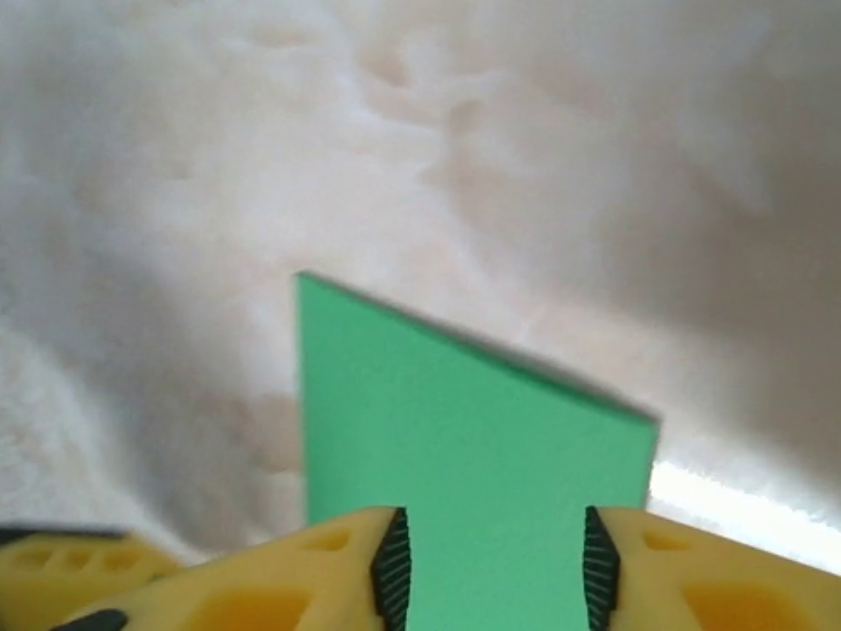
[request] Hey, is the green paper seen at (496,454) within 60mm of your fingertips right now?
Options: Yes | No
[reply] Yes
